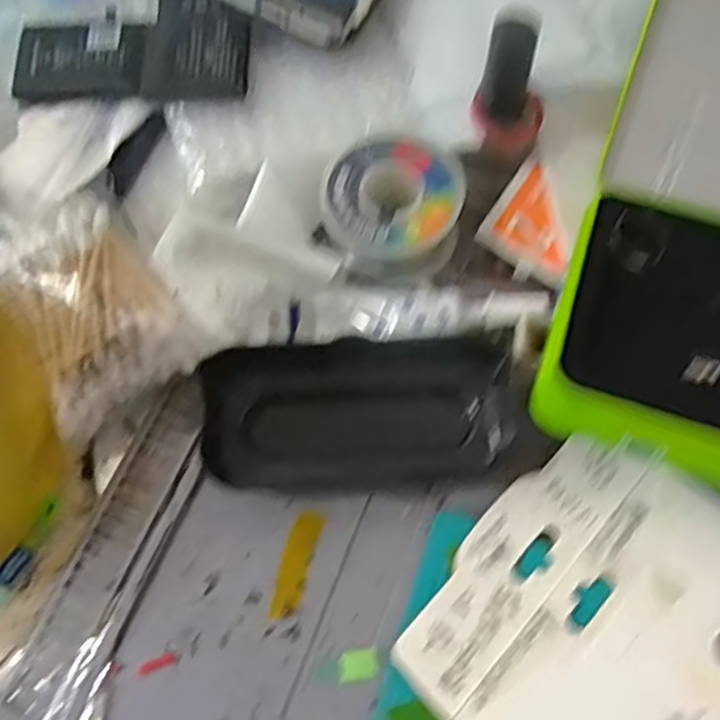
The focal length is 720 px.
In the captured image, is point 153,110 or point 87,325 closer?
point 87,325

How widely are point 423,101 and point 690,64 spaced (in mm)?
105

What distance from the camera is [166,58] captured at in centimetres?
29.4

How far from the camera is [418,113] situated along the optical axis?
29.1cm

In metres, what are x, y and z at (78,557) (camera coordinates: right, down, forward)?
(-0.100, 0.071, 0.258)

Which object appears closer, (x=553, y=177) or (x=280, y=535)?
(x=280, y=535)

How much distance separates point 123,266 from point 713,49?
0.245m

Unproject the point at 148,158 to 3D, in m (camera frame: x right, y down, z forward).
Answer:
(-0.086, -0.082, 0.298)

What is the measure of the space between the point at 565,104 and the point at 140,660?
0.265 m

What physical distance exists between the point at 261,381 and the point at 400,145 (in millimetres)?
107

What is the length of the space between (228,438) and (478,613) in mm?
105

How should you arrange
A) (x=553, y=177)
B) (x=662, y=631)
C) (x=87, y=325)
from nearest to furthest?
1. (x=662, y=631)
2. (x=87, y=325)
3. (x=553, y=177)

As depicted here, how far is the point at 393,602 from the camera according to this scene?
0.815 feet

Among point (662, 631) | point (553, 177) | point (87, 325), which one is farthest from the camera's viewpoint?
point (553, 177)

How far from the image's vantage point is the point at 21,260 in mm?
271

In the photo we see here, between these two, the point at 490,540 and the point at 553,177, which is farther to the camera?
the point at 553,177

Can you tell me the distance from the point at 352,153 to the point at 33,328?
136 millimetres

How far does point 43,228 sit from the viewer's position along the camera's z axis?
275mm

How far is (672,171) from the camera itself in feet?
0.947

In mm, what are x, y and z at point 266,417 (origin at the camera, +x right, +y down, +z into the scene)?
(-34, 21, 263)

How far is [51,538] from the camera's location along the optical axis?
0.863 ft

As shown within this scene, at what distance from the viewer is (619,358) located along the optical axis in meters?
0.235

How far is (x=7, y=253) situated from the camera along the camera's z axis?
0.897ft
